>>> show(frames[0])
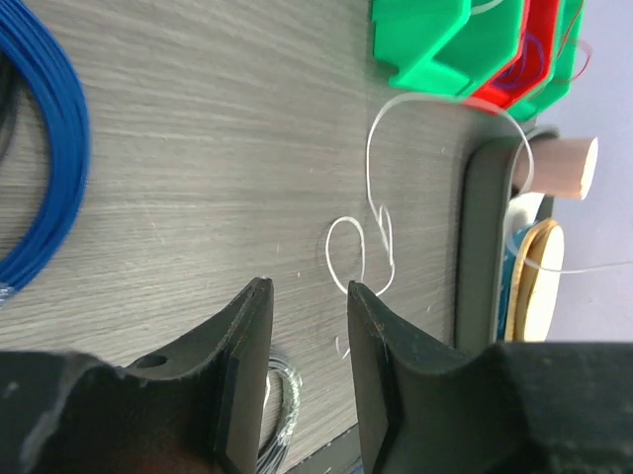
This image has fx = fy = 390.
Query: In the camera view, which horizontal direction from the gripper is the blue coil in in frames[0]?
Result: Left
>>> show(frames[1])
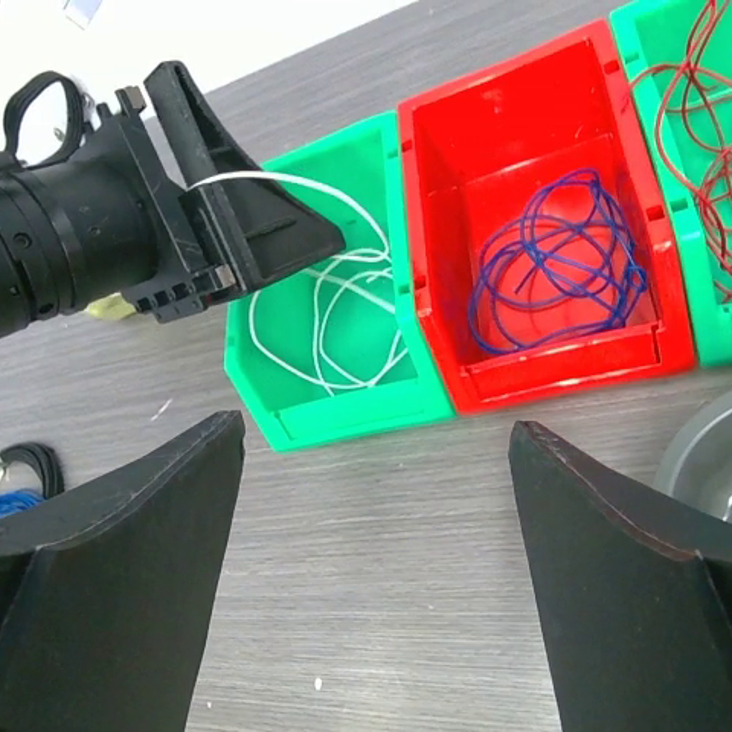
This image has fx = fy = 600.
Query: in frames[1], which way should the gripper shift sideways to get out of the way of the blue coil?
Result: Left
